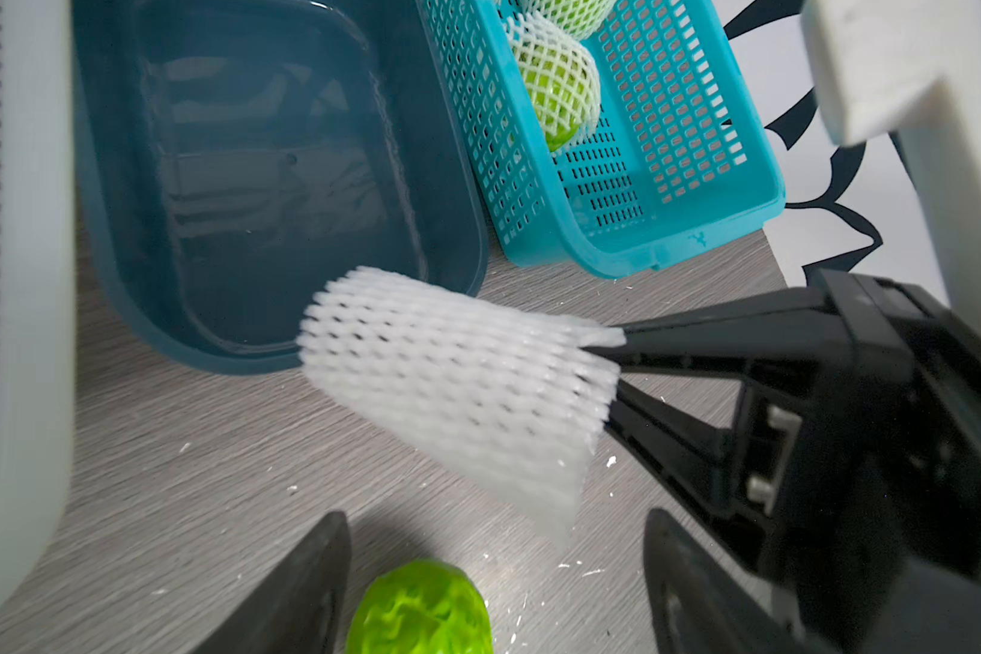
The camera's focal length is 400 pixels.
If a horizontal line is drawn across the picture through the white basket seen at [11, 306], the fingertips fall below it.
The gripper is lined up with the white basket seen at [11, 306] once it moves 12.1 centimeters left and 4.2 centimeters up.
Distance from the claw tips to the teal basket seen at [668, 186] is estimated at 38.6 centimeters.
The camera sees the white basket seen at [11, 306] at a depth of 10.2 centimeters.
